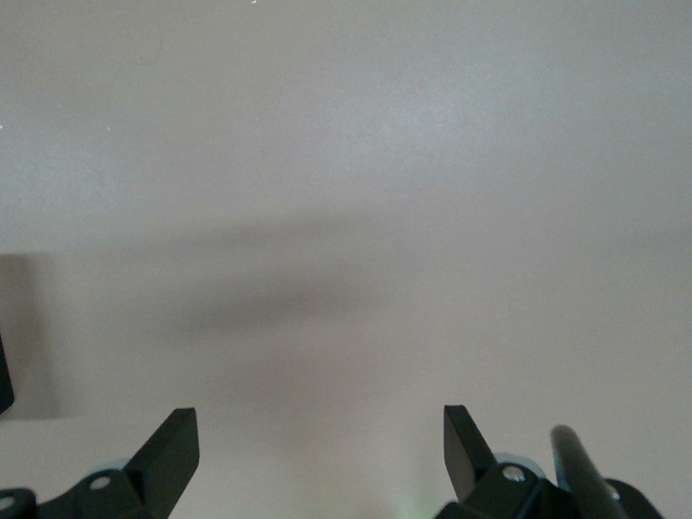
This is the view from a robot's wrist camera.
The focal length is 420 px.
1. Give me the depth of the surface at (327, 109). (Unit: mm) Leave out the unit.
511
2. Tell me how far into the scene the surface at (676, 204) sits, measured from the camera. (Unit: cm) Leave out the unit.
52.8
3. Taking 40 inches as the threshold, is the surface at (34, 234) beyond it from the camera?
Nope
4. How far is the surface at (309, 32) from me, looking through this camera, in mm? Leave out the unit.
491
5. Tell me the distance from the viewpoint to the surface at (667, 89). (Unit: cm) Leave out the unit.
49.7
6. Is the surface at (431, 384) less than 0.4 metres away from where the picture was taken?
Nope
